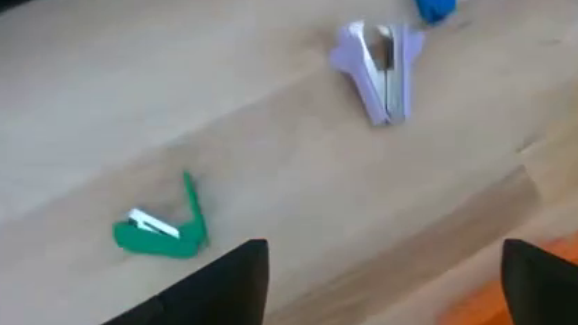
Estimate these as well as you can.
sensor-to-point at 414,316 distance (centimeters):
23.3
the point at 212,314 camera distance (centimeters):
7.3
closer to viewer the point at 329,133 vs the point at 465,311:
point at 465,311
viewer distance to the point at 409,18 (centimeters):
25.4
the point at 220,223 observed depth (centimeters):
23.5
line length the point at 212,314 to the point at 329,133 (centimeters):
17.9
